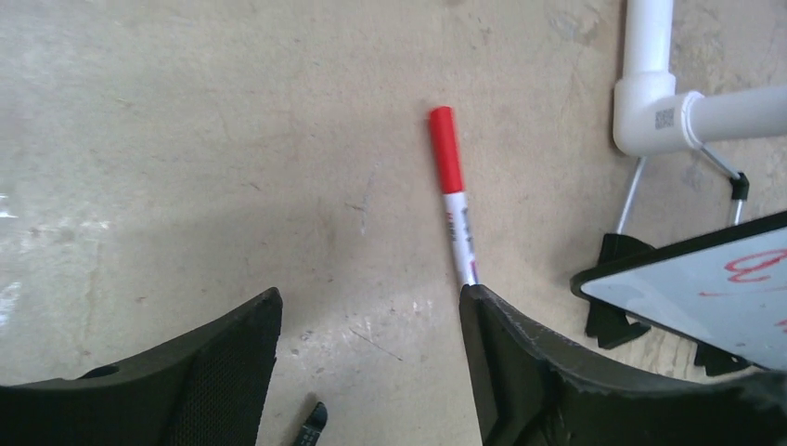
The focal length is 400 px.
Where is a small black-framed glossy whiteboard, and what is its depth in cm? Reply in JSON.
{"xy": [703, 285], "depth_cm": 20.3}
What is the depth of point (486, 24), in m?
0.215
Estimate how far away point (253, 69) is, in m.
0.163
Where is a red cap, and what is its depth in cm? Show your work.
Location: (441, 116)
Edge pixels: (438, 108), (453, 193)
Size in pixels = sqrt((453 - 438)**2 + (193 - 108)**2) = 86 px
True size ~ 4.2 cm
Distance = focal length * true size / size in pixels = 400 * 4.2 / 86 = 19.5 cm
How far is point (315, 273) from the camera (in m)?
0.179
